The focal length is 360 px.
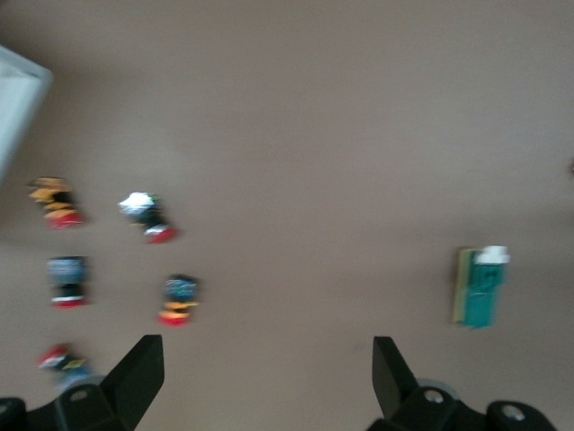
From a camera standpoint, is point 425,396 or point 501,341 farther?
point 501,341

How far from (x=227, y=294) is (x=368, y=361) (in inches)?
10.23

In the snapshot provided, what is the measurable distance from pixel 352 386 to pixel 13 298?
576 millimetres

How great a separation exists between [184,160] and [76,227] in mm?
204

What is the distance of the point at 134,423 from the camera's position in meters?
0.127

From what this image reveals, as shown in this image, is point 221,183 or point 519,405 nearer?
point 519,405

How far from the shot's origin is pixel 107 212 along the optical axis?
565 millimetres

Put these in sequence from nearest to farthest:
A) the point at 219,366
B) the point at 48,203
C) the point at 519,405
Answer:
1. the point at 519,405
2. the point at 48,203
3. the point at 219,366

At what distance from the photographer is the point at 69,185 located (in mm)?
561

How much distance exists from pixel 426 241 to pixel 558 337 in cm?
28.5

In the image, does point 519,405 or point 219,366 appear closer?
point 519,405

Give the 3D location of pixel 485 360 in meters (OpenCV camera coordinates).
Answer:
(0.335, 0.245, 0.591)

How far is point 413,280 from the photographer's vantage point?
1.897 ft

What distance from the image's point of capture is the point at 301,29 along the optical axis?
0.545m

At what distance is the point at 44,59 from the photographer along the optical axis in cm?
54.5

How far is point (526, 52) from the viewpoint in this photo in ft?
1.813

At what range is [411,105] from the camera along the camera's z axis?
0.557 meters

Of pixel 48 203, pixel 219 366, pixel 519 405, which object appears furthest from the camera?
pixel 219 366

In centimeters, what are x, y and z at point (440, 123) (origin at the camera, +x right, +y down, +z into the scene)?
(24.1, -14.4, 56.0)

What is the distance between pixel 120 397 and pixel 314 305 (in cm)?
48.5

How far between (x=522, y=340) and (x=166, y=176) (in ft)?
2.125

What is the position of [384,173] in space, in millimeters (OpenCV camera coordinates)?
(155, -66, 565)

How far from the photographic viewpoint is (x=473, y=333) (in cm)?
58.7
